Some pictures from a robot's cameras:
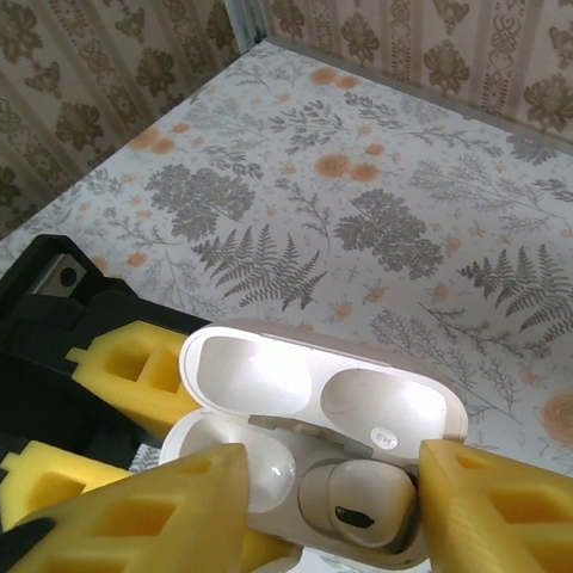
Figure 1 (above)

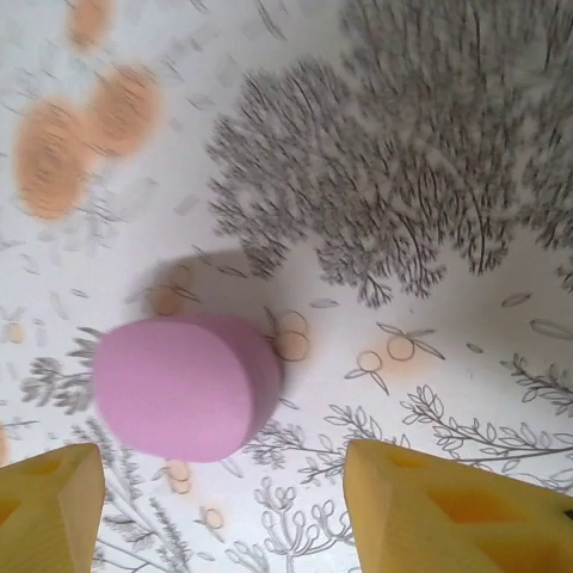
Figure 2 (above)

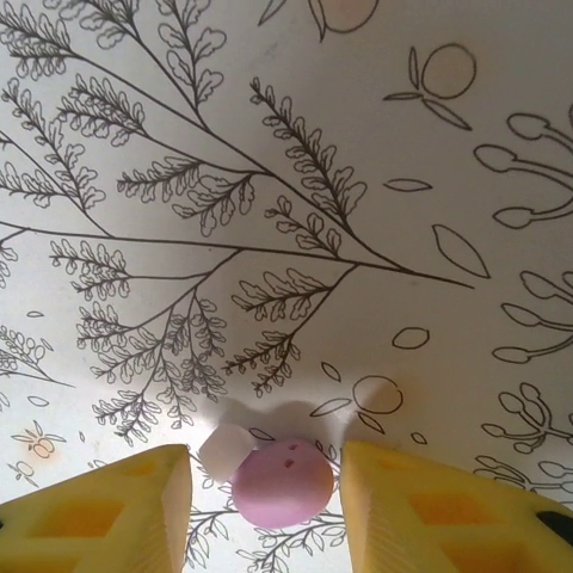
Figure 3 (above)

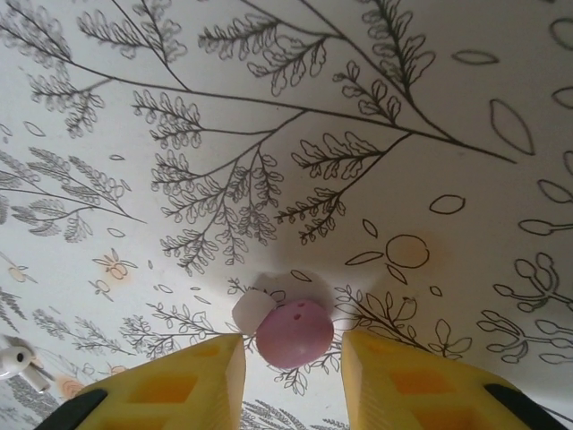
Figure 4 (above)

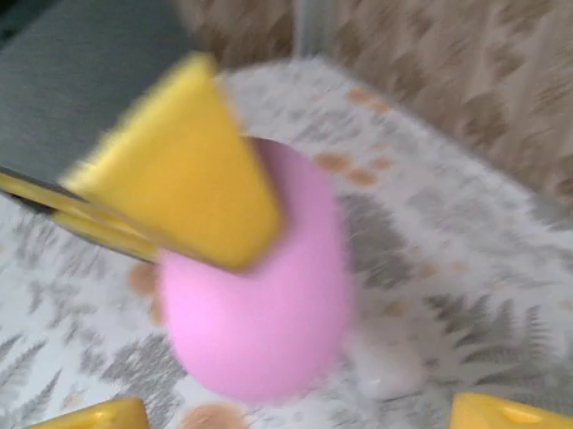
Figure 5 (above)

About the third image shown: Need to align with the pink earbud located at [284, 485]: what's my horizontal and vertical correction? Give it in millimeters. The lateral and vertical move bringing the gripper in line with the pink earbud located at [284, 485] is 4 millimetres right and 3 millimetres down.
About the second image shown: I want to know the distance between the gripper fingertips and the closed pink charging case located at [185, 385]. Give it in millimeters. Distance from the fingertips to the closed pink charging case located at [185, 385]: 37 millimetres.
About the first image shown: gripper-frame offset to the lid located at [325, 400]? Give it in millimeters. Relative to the jaws and in their own frame, the lid located at [325, 400] is 2 millimetres left, 12 millimetres up and 5 millimetres forward.
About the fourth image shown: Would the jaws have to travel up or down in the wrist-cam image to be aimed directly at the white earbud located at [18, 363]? From the wrist cam's viewpoint, getting the tool on the white earbud located at [18, 363] means going down.
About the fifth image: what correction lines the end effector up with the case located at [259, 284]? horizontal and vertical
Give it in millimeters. In the plane perpendicular to the gripper's axis, the tool must move to align with the case located at [259, 284] by 8 millimetres left and 20 millimetres up.
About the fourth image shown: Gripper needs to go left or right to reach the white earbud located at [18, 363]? To line up with the white earbud located at [18, 363], the gripper must shift left.
